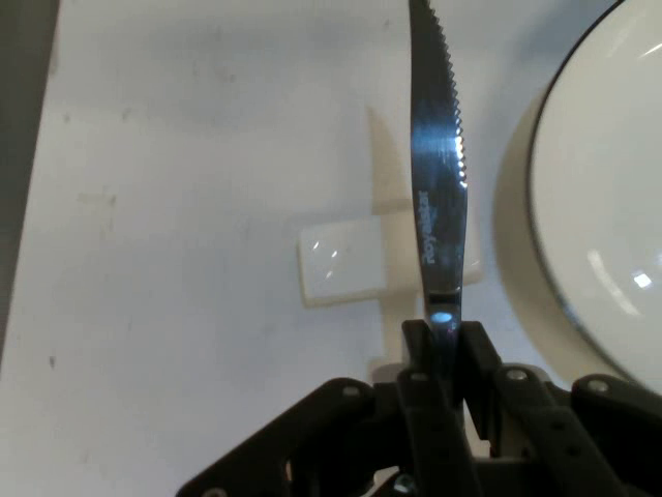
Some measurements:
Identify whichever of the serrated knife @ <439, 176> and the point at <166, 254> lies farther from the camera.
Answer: point at <166, 254>
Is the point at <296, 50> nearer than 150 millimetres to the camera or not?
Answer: No.
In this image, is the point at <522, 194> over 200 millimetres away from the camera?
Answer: Yes.
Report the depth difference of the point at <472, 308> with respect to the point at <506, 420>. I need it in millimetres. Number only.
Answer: 137
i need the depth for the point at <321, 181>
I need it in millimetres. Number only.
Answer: 285
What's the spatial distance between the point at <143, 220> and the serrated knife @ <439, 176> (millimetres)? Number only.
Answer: 177
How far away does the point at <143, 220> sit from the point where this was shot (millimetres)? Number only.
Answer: 296
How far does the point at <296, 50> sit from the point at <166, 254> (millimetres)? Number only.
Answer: 115
